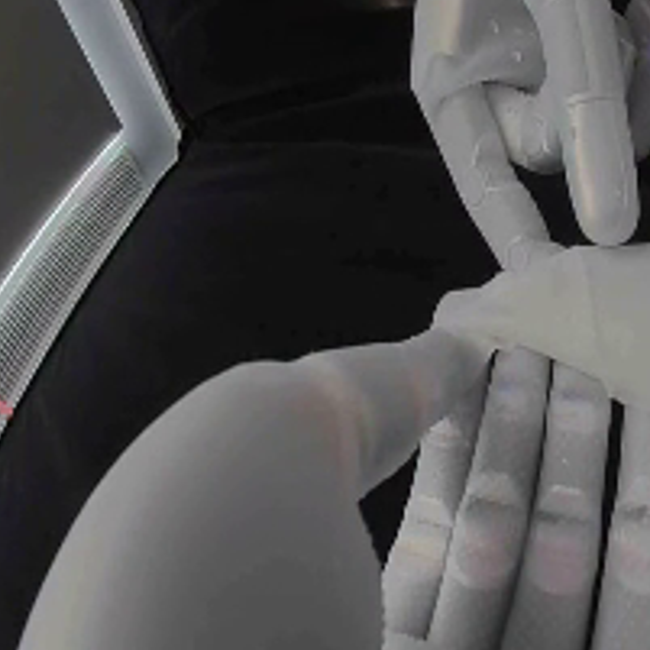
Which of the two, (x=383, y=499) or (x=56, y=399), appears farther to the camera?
(x=56, y=399)

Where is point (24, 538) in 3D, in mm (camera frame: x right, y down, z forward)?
(-735, 382, 863)

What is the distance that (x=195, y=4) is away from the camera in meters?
1.298

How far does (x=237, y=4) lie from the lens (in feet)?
4.120

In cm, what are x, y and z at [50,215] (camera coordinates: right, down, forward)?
(-85.8, -30.9, 124.2)

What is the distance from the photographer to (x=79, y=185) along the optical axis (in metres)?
1.308

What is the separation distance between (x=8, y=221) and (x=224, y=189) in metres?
0.670

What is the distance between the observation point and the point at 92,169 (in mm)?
1341

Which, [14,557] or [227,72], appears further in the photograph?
[227,72]

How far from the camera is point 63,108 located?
4.047 ft

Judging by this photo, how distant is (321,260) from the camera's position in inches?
39.10

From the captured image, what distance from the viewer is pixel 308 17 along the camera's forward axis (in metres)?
1.209

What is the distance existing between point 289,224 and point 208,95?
0.681 meters

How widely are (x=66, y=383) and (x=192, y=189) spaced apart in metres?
0.633

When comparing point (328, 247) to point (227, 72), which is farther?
point (227, 72)

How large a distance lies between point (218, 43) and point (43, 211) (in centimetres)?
69.8

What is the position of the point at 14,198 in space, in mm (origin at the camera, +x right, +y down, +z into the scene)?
(-925, -343, 1141)

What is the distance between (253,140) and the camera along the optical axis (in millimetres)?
1437

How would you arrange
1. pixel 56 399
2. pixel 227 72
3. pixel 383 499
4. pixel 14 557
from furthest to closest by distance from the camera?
1. pixel 227 72
2. pixel 56 399
3. pixel 14 557
4. pixel 383 499

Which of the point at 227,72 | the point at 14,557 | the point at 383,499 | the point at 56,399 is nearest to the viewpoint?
the point at 383,499

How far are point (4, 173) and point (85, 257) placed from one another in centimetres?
34.6

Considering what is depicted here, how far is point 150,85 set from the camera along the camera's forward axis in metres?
1.473

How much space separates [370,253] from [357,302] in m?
0.111
